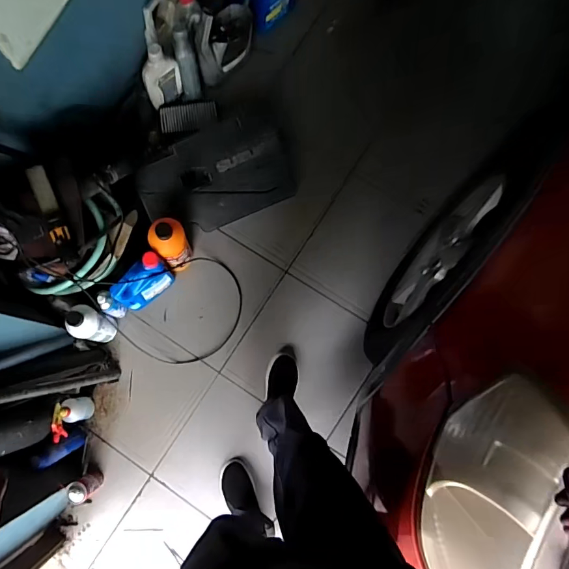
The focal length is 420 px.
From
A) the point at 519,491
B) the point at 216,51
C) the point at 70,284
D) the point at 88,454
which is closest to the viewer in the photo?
the point at 519,491

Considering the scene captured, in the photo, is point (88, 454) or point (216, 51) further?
point (216, 51)

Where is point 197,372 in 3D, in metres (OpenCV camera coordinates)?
(-0.299, 0.298, 1.359)

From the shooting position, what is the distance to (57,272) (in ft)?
3.431

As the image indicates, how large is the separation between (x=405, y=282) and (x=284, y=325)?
0.383m

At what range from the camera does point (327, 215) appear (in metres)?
1.394

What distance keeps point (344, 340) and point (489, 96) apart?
1454mm

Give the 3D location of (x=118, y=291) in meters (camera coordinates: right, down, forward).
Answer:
(-0.484, 0.024, 1.158)

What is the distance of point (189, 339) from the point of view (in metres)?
1.368

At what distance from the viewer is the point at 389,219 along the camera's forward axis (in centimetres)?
142.4

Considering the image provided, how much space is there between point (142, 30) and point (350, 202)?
807 millimetres

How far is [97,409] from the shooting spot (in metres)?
1.284

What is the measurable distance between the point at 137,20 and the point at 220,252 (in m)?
0.704

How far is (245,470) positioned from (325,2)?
5.100ft

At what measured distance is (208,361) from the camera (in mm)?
1368

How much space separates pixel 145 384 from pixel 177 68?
1.026 m

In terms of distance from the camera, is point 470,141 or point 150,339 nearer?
point 150,339

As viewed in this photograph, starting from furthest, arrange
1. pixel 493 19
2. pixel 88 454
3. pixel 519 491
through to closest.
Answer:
pixel 493 19
pixel 88 454
pixel 519 491

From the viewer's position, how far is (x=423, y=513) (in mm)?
726

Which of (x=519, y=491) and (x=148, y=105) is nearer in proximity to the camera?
(x=519, y=491)

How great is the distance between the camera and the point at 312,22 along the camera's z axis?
158.7cm

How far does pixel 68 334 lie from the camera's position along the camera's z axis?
113.0 centimetres

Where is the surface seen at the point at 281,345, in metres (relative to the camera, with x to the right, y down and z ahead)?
(-0.024, 0.210, 1.404)
